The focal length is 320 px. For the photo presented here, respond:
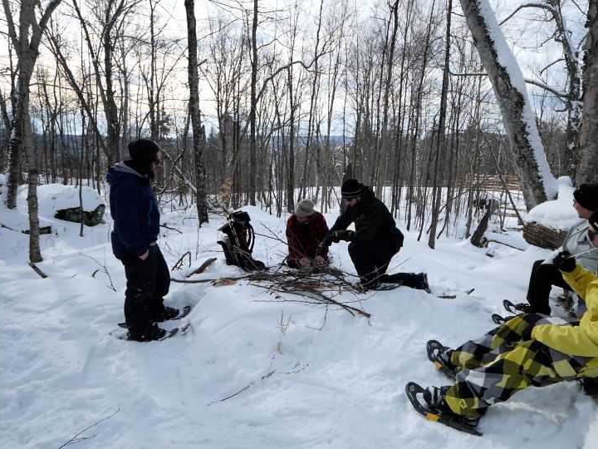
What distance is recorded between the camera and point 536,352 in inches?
71.4

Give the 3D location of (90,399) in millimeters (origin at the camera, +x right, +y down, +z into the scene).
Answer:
(-1389, 1185, 2382)

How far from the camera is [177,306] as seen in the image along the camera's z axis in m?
3.86

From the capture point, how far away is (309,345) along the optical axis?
9.17 ft

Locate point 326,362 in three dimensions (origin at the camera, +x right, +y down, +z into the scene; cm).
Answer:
(24, 111, 261)

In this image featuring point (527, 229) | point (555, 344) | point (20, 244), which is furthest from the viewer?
point (20, 244)

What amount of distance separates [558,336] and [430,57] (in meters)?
12.3

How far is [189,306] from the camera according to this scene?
3.83 metres

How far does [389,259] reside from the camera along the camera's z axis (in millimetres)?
4080

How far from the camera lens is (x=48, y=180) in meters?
28.8

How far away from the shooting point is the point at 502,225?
1458cm

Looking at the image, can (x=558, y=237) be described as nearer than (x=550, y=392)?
No

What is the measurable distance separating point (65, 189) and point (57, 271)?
27.8ft

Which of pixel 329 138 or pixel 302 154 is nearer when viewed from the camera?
pixel 329 138

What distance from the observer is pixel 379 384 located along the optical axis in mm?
2313

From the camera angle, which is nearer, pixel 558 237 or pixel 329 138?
pixel 558 237

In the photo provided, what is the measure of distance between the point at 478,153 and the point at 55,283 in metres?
19.4

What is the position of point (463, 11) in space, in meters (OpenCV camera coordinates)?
(2.15, -2.78, 4.00)

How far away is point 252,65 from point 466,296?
35.5 ft

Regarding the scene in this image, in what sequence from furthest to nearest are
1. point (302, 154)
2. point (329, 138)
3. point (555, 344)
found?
point (302, 154)
point (329, 138)
point (555, 344)

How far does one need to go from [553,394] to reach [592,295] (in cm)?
72

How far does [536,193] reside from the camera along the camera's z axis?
3.86 metres

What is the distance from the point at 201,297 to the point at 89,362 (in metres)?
1.23
